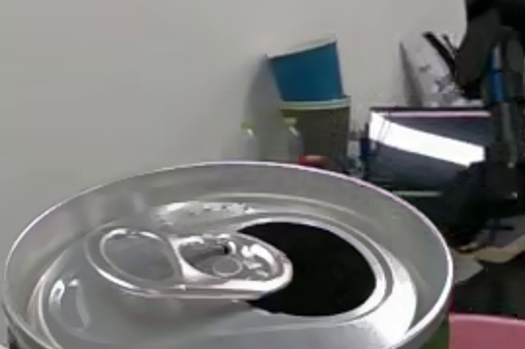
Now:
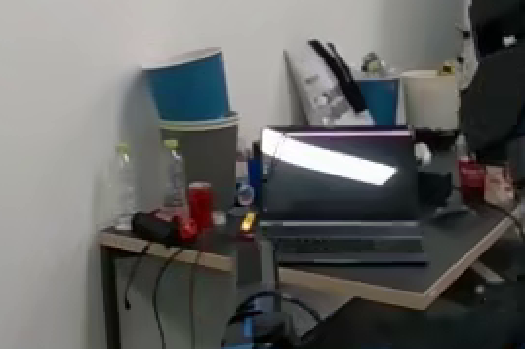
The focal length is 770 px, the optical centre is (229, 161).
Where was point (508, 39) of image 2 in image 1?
[481, 12]
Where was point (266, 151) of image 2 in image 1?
[373, 130]
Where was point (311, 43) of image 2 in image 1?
[425, 36]
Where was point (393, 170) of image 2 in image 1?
[481, 149]
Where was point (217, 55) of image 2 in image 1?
[333, 44]
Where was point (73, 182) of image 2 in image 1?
[205, 152]
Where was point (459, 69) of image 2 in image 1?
out of view
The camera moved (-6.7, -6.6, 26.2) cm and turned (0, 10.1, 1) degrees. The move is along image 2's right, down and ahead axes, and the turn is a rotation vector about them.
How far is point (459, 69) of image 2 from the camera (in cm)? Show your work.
Match in image 1: out of view, so can't triangulate
Estimated depth ≈ 278.6 cm
